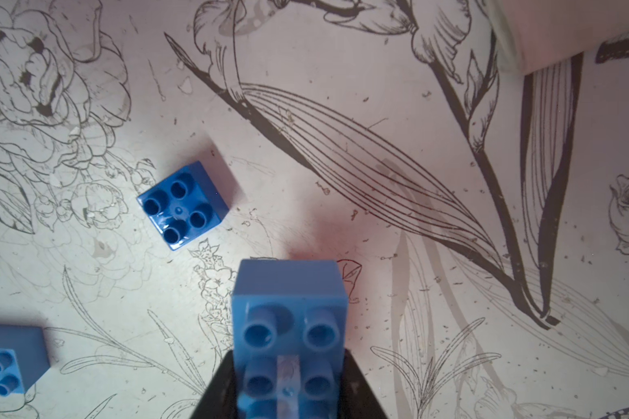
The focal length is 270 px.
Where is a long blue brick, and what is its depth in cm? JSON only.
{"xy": [289, 350], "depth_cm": 7.5}
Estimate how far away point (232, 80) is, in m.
0.139
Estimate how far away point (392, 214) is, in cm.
15.6
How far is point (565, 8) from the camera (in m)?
0.123
